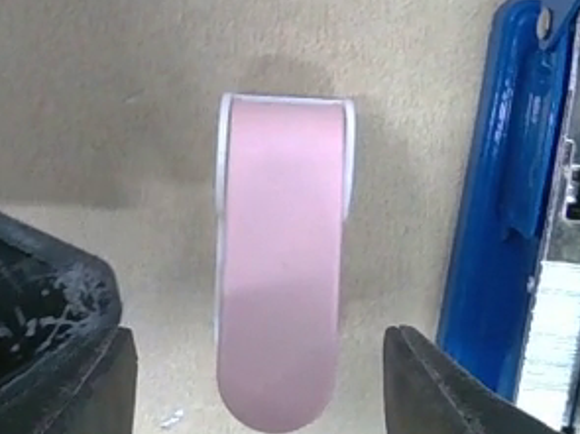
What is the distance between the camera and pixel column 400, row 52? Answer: Roughly 7.4 in.
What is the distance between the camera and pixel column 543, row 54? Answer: Roughly 6.7 in.
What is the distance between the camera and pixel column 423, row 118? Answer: Roughly 7.6 in.
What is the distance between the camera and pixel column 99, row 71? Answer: Roughly 7.4 in.
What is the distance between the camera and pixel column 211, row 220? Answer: Roughly 7.7 in.
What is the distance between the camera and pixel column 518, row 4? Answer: Roughly 7.1 in.
